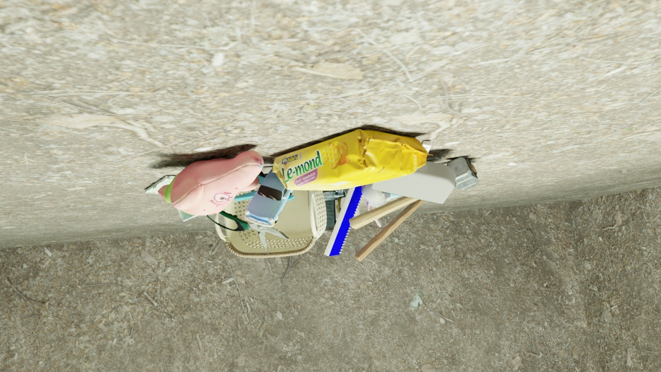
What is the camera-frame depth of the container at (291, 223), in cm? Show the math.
Edges: (216, 231), (327, 221)
Real size parallel to the image plane ≈ 25.8 cm
Apparent size = √((327 - 216)² + (231 - 221)²) = 111 px
Focal length ≈ 470 px
Distance = focal length × real size / apparent size = 470 × 25.8 / 111 = 109.2 cm
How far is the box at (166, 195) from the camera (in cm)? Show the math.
Edges: (160, 177), (184, 221)
Real size parallel to the image plane ≈ 11.1 cm
Apparent size = √((184 - 160)² + (221 - 177)²) = 50 px
Distance = focal length × real size / apparent size = 470 × 11.1 / 50 = 104.3 cm
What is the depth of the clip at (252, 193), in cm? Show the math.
Edges: (234, 198), (295, 197)
Real size parallel to the image plane ≈ 12.1 cm
Apparent size = √((295 - 234)² + (198 - 197)²) = 61 px
Distance = focal length × real size / apparent size = 470 × 12.1 / 61 = 93.2 cm
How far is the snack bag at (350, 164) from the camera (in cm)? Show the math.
Edges: (276, 175), (421, 143)
Real size parallel to the image plane ≈ 25.6 cm
Apparent size = √((421 - 276)² + (175 - 143)²) = 148 px
Distance = focal length × real size / apparent size = 470 × 25.6 / 148 = 81.3 cm
